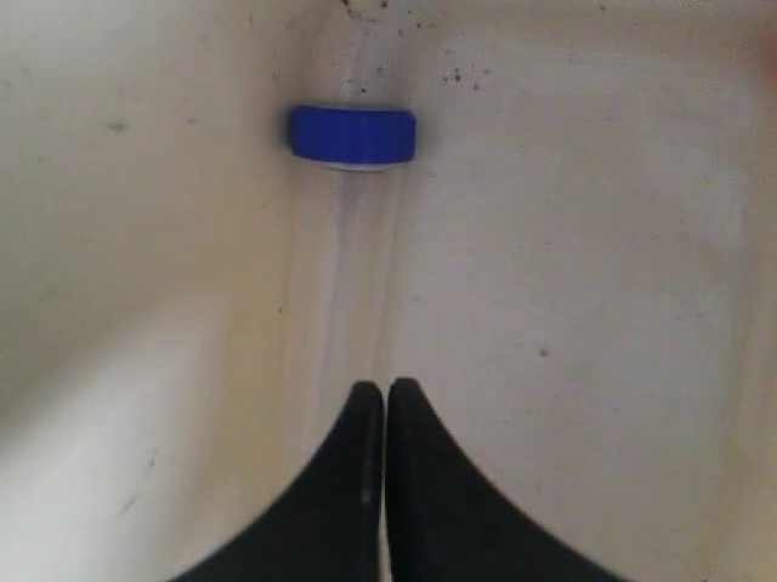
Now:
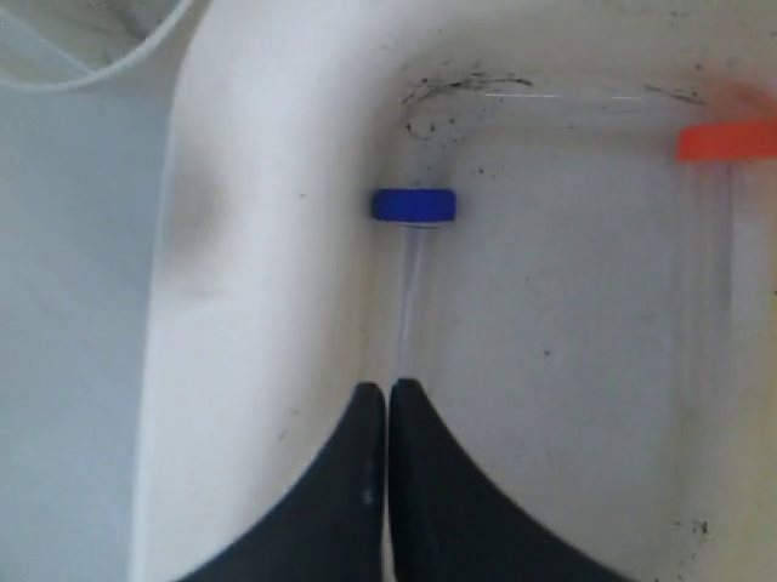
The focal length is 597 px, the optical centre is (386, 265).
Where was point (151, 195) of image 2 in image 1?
out of view
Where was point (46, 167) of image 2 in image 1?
out of view
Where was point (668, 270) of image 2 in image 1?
[666, 206]
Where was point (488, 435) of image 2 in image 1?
hidden
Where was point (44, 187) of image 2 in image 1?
out of view
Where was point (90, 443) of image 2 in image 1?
out of view
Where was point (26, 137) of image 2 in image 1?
out of view
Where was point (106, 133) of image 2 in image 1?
out of view
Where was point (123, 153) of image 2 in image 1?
out of view
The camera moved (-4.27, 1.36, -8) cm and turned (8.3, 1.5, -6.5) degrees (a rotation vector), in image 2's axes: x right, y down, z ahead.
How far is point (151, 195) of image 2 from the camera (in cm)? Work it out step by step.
In image 1: out of view, so can't triangulate
Depth by eye ≈ 31.5 cm
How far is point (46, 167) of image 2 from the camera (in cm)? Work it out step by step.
In image 1: out of view, so can't triangulate
Depth by eye ≈ 33.5 cm
